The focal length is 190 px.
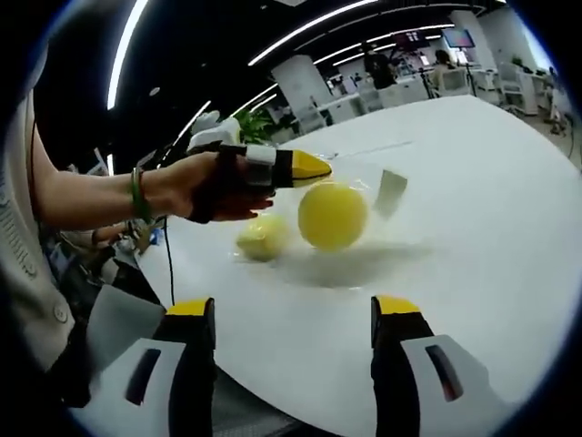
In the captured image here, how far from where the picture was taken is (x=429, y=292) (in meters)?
0.143

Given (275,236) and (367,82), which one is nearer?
(275,236)

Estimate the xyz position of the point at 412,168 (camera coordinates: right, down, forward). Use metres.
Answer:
(0.238, -0.093, 0.320)

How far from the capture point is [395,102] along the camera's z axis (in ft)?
6.946

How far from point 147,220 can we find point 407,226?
0.330 meters

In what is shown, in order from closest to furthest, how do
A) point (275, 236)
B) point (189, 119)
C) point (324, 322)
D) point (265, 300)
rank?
point (324, 322) → point (265, 300) → point (275, 236) → point (189, 119)

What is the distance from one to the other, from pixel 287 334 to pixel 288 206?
1.011ft

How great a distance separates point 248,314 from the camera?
240 mm

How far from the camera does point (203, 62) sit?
105.54 inches

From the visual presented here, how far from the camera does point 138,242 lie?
1.104m

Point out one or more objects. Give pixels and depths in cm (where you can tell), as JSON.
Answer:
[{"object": "round yellow silicone ball", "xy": [333, 216], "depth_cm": 20.8}, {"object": "white table", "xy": [474, 208]}, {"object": "clear plastic bag", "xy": [386, 189]}]

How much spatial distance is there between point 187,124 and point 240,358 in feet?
19.766

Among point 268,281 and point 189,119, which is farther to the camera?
point 189,119

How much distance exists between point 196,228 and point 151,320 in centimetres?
48.7

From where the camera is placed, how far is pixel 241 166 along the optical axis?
20.3 cm

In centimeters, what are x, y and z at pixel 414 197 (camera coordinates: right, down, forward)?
(19.3, -2.9, 26.0)

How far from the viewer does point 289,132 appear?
4.424m

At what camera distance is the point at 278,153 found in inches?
8.11
